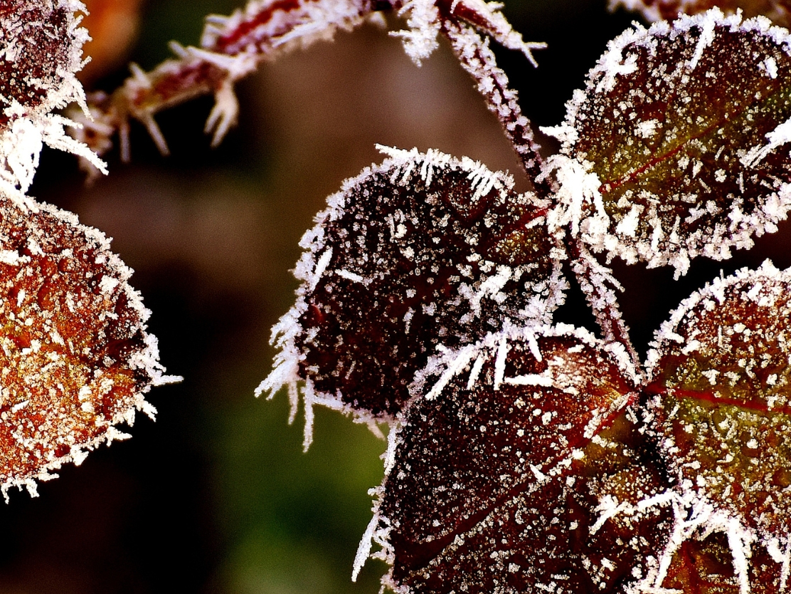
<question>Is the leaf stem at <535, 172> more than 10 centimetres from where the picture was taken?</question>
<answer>No</answer>
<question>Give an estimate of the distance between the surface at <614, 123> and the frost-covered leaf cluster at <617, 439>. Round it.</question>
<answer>2 centimetres</answer>
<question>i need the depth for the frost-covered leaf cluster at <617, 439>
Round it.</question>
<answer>7 centimetres</answer>
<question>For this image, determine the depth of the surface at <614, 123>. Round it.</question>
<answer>7 centimetres</answer>
